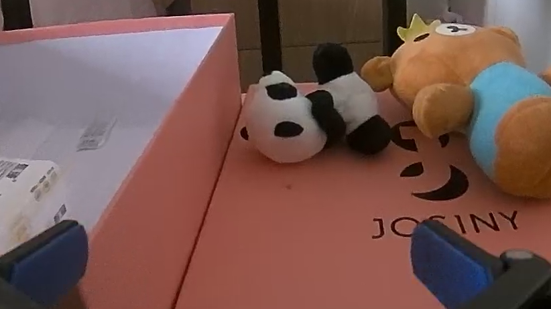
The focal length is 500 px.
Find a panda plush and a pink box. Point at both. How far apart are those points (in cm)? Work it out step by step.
Panda plush: pixel (289, 125), depth ≈ 32.7 cm
Pink box: pixel (17, 92), depth ≈ 50.8 cm
Offset across the image ≈ 27.9 cm
Depth offset = 50.8 - 32.7 = 18.1 cm
Straight-line distance = √(offset across the image² + depth offset²) = √(27.9² + 18.1²) = 33.3 cm
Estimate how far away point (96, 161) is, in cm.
45.1
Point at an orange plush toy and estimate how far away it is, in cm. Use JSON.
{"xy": [531, 131], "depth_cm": 24.9}
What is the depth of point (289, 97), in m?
0.339
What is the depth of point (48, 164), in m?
0.338
